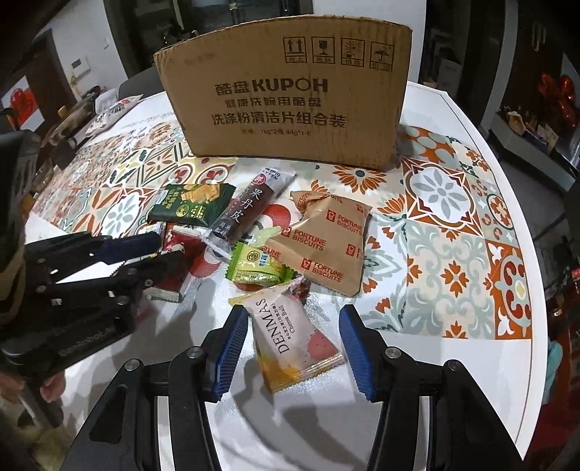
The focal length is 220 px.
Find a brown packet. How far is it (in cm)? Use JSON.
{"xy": [323, 247], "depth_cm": 13.6}
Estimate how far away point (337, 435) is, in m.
0.103
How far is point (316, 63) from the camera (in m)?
0.124
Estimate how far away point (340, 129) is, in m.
0.176
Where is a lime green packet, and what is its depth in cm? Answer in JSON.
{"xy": [250, 265], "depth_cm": 15.1}
